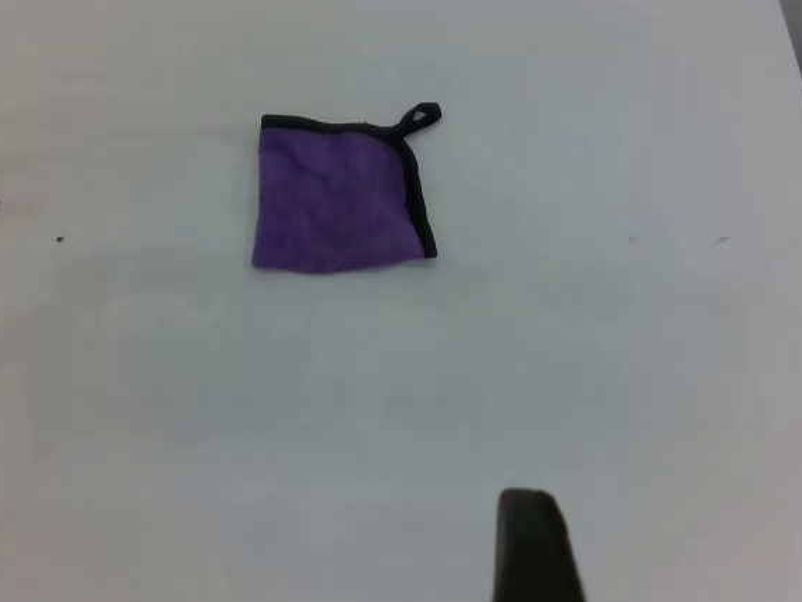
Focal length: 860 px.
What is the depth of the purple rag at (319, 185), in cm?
57.0
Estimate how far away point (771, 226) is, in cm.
57.3
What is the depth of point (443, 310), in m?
0.539
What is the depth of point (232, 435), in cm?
49.7
